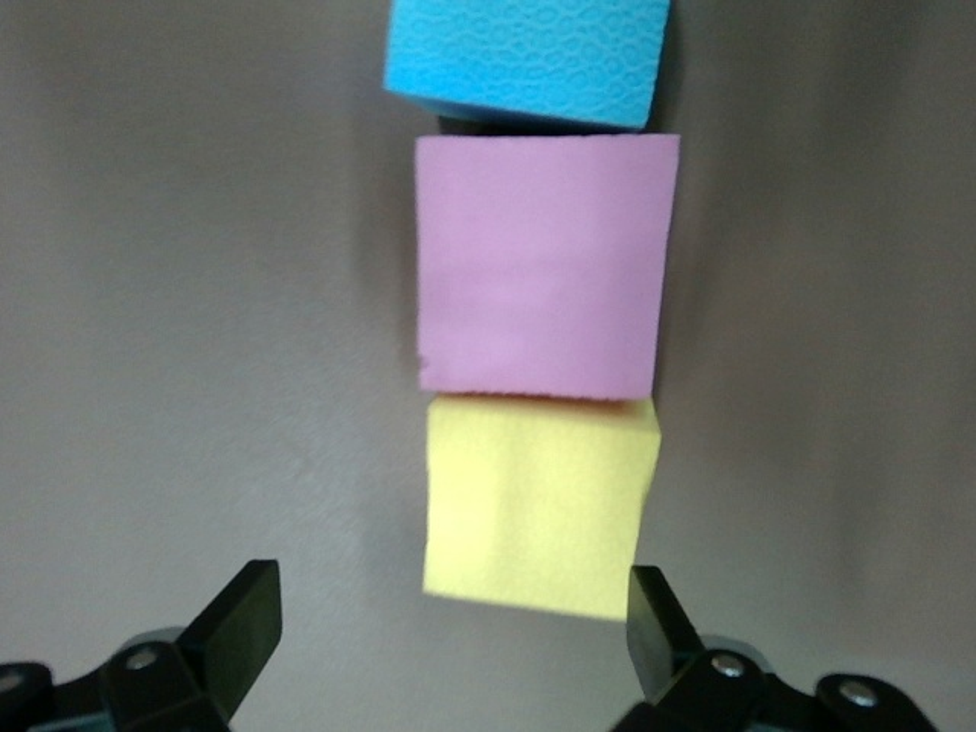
Of the pink block seen at x=543, y=229 and the blue block seen at x=574, y=61, the object located farther from the end-effector's fingertips is the blue block.
For the yellow block seen at x=540, y=481 to line up with the gripper, a person would need to move it in this view to the left.
Looking at the image, the yellow block seen at x=540, y=481 is positioned relative to the blue block seen at x=574, y=61 in this vertical direction: down.
